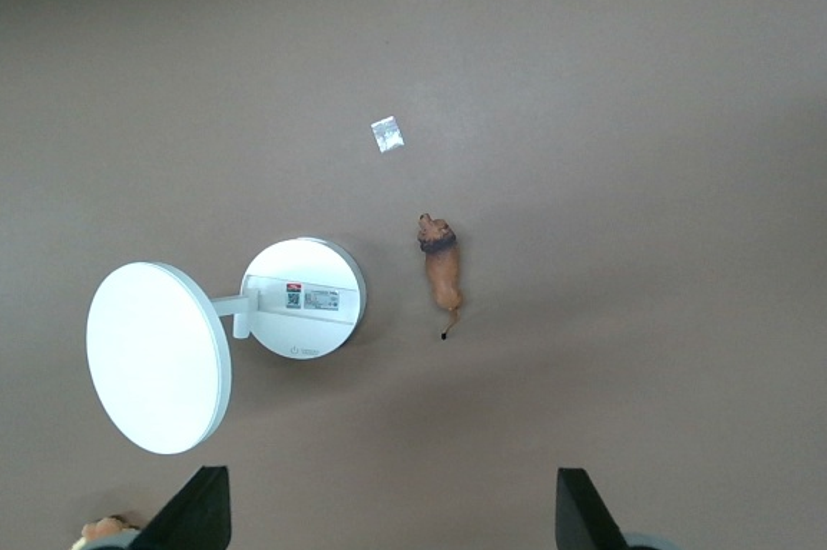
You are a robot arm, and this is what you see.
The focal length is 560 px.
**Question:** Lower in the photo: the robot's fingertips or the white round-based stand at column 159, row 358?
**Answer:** the robot's fingertips

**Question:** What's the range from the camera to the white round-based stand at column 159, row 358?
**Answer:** 0.329 metres

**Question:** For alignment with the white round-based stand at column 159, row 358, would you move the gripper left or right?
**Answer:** left

